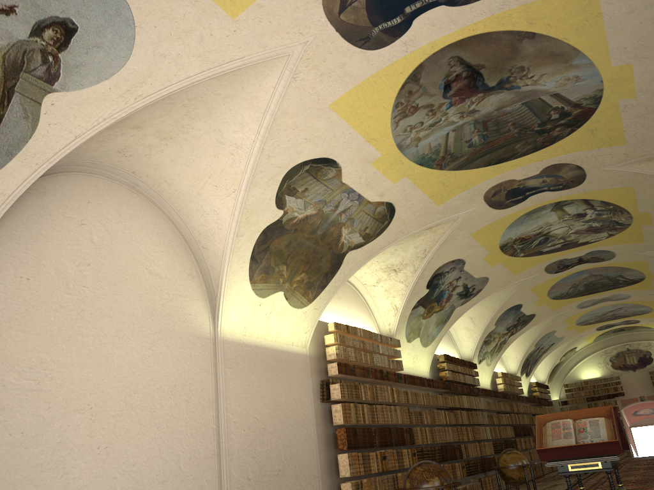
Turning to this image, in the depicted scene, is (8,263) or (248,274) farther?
(248,274)

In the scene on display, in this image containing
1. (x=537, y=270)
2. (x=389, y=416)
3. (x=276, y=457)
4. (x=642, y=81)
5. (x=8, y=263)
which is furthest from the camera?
(x=537, y=270)

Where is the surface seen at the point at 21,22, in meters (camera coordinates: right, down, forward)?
(-3.41, -2.61, 6.33)

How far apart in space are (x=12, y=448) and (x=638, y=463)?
28.3 m

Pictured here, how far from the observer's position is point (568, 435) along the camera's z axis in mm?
9234

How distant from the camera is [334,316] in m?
15.2

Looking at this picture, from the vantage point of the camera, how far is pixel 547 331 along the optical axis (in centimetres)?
2950

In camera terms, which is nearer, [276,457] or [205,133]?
[205,133]

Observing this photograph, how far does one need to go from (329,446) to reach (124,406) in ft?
19.8

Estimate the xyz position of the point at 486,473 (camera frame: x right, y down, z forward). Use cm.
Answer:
(636, 863, 2252)

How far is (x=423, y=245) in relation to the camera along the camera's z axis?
15.6 meters

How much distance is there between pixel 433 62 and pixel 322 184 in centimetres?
319

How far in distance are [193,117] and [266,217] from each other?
259 cm

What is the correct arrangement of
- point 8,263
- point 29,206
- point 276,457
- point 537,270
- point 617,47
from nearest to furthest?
point 8,263 < point 29,206 < point 617,47 < point 276,457 < point 537,270

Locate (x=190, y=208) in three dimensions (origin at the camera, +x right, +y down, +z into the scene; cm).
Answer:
(-252, -88, 1045)

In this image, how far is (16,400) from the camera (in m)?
7.19

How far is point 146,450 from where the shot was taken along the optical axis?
872cm

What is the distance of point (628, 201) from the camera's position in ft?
49.4

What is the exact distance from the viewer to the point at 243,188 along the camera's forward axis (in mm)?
10022

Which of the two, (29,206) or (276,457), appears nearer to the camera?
(29,206)

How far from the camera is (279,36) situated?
7.96 metres

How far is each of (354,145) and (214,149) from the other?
2670 mm

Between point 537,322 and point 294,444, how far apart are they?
736 inches
